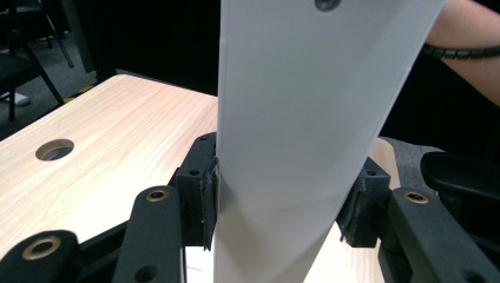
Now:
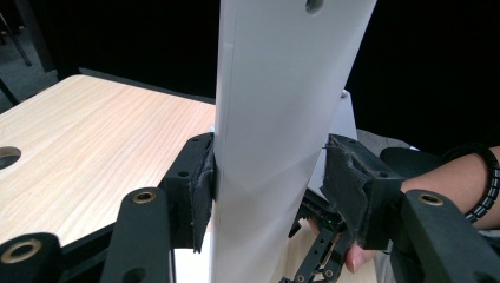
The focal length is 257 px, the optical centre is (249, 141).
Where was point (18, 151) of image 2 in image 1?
[71, 143]
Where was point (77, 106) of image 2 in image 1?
[121, 103]
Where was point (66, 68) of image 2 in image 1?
[104, 70]
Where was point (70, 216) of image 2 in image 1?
[117, 204]
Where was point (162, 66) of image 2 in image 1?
[193, 68]
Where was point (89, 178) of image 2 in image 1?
[133, 170]
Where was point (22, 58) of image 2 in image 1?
[66, 60]
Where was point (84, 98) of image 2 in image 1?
[127, 96]
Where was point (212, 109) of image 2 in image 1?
hidden
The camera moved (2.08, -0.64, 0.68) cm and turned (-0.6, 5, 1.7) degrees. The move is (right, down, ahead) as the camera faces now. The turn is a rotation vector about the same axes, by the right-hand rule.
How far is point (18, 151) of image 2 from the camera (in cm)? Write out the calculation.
In image 1: (71, 143)
Lens distortion: small
Corrected for the turn = (71, 143) rotated by (0.6, -5, -1.7) degrees = (36, 146)
Parallax in x = 36 - 18 = 18 px
Pixels from centre = 36 - 249 = -213 px
Depth = (focal length × move right - pixels from centre × move ahead) / parallax = (257 × 2.08 - (-213) × 0.68) / 18 = (534.56 - (-144.84)) / 18 = 679.4 / 18 = 37.7 cm
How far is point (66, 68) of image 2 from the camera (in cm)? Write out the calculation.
In image 1: (104, 70)
Lens distortion: small
Corrected for the turn = (104, 70) rotated by (0.6, -5, -1.7) degrees = (70, 68)
Parallax in x = 70 - 66 = 4 px, too small to triangulate
Estimated depth ≈ 139.1 cm
